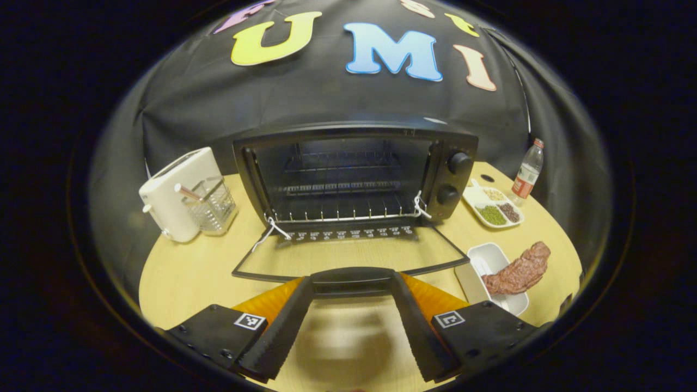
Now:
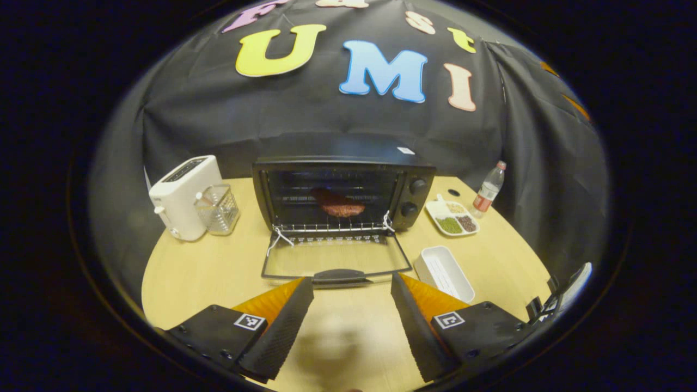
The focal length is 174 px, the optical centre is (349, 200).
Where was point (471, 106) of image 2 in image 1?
[492, 86]
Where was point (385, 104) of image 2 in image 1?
[400, 83]
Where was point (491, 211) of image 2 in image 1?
[530, 198]
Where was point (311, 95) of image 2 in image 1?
[315, 77]
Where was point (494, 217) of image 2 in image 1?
[534, 205]
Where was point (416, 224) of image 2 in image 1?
[454, 215]
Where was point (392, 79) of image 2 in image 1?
[403, 58]
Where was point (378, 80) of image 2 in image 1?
[388, 59]
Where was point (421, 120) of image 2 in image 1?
[442, 100]
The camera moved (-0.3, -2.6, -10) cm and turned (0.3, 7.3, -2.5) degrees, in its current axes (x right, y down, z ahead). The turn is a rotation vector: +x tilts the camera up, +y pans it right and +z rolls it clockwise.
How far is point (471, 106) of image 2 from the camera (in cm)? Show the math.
In image 1: (492, 86)
Lens distortion: too large to triangulate
Depth by eye ≈ 58.0 cm
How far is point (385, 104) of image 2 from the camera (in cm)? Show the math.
In image 1: (400, 83)
Lens distortion: too large to triangulate
Depth by eye ≈ 57.3 cm
